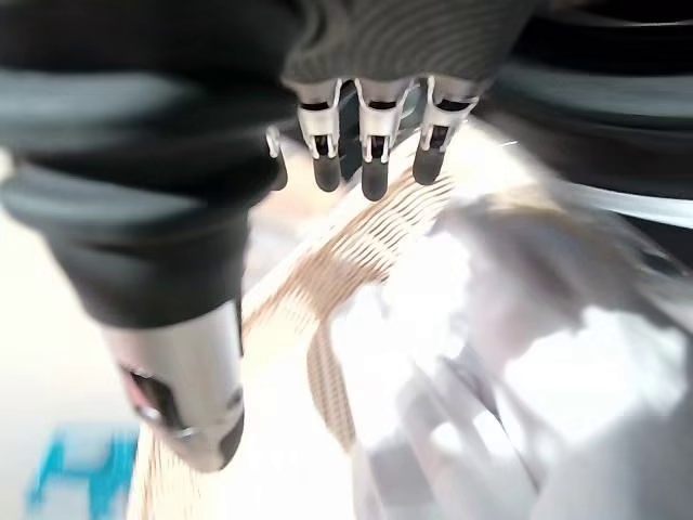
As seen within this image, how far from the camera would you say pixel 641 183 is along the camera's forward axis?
217mm

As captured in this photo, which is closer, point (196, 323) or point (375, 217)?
point (196, 323)

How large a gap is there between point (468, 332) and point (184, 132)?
191 millimetres

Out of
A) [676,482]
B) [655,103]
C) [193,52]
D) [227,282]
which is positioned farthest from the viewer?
[655,103]

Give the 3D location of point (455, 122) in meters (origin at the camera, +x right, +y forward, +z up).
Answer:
(0.047, 0.130, 0.058)

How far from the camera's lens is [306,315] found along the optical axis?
11.54 inches

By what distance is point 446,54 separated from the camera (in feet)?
0.224

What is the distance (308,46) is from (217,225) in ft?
0.116

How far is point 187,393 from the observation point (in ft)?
0.259

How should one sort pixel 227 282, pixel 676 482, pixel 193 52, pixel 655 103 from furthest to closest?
pixel 655 103 > pixel 676 482 > pixel 227 282 > pixel 193 52

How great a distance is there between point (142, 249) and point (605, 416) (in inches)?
7.66

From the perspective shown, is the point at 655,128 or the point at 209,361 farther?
the point at 655,128

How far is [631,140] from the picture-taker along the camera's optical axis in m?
0.204

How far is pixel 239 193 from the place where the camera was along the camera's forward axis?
6.1 centimetres

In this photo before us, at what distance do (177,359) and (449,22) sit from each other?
84mm

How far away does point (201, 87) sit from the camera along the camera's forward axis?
4.9 centimetres

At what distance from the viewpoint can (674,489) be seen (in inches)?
5.20

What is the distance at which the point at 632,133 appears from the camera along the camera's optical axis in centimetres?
20.2

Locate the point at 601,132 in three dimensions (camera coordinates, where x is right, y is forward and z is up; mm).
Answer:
(169, 213, 90)

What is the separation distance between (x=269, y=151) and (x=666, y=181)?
0.260 metres

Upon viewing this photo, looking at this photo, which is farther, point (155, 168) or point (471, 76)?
point (471, 76)

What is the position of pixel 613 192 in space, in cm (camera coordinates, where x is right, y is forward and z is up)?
(19.2, 23.1, 5.7)

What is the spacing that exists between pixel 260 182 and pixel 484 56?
0.053 meters
